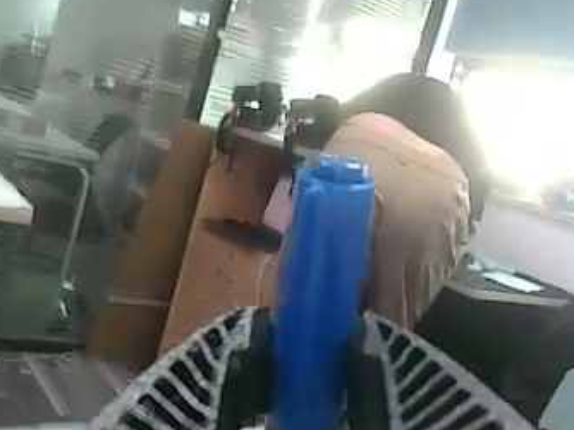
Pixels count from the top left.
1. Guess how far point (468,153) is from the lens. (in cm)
The camera is 161.3 centimeters from point (468,153).
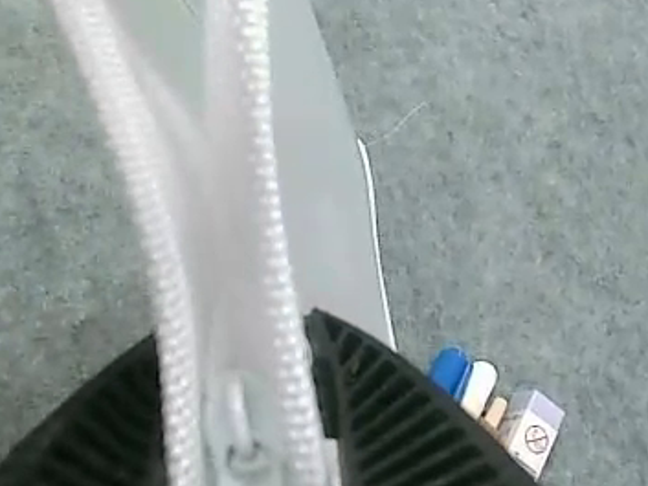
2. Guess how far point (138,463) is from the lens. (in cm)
The camera is 9.7 centimeters from point (138,463).
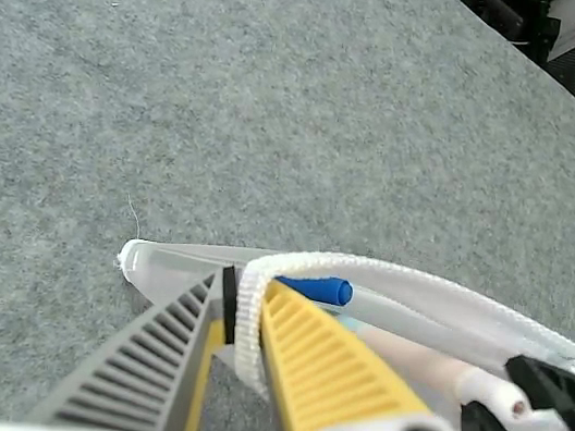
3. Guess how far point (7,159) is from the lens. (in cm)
The camera is 27.9 centimeters from point (7,159).
